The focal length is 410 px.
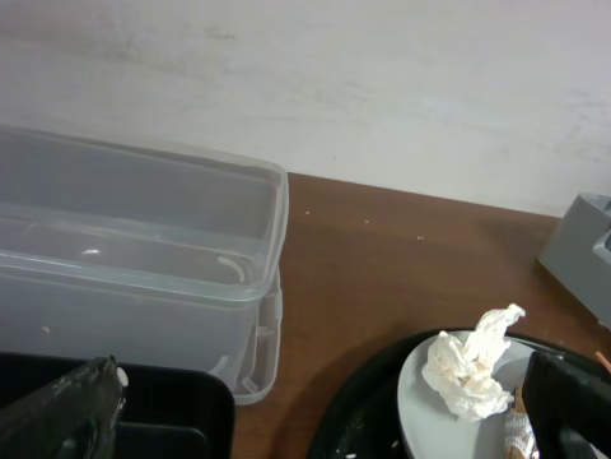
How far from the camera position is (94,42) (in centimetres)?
52.6

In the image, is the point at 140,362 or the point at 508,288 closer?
the point at 140,362

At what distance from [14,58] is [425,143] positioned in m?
0.559

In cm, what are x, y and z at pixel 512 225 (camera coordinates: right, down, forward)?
(32.8, -0.7, 63.7)

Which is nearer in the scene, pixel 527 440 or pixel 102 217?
pixel 527 440

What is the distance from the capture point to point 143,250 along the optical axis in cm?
39.2

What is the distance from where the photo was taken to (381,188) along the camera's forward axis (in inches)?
25.69

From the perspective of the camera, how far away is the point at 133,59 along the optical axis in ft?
1.767

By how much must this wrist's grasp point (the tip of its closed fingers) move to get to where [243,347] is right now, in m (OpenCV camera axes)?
(-0.040, 0.035, 0.150)

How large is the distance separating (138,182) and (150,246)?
0.062m

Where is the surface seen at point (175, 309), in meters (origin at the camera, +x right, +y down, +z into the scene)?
(-0.067, 0.041, 0.218)

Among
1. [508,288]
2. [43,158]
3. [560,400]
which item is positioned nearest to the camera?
[560,400]

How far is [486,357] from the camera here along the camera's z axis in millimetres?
305

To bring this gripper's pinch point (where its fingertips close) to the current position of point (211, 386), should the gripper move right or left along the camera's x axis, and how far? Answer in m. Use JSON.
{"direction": "left", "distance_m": 0.057}

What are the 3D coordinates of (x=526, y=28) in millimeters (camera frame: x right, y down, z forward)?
(303, -275, 548)

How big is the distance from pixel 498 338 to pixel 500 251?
0.271m

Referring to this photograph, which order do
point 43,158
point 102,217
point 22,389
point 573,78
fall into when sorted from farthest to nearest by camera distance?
point 573,78, point 102,217, point 43,158, point 22,389

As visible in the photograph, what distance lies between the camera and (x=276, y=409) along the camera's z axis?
0.281 m

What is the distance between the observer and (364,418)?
28.1 cm

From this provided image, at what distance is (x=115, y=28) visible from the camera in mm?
520

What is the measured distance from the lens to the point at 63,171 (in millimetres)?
371

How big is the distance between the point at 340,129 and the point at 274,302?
0.328 m

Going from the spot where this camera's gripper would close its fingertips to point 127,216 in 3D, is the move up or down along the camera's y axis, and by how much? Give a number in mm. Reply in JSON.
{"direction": "up", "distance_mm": 47}

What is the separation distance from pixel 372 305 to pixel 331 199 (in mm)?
216

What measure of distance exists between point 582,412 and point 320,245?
401 mm

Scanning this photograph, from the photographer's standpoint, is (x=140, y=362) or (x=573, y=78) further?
(x=573, y=78)

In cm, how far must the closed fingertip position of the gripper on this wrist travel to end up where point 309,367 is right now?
23.5
